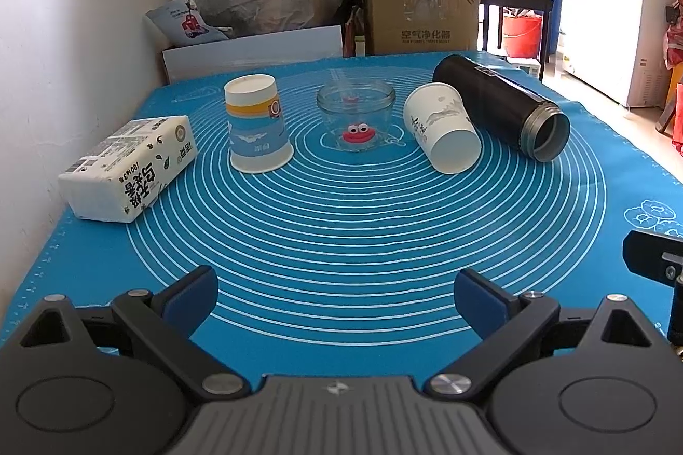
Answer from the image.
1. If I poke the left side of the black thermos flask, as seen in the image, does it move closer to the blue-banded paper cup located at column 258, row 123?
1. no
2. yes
1
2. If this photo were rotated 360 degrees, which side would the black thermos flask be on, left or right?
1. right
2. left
1
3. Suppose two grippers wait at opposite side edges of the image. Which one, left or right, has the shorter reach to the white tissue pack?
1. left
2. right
1
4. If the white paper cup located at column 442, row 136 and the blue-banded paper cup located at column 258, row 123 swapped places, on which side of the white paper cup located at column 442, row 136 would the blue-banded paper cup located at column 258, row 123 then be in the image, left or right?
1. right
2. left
1
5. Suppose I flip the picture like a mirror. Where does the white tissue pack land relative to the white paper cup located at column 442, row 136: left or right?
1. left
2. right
2
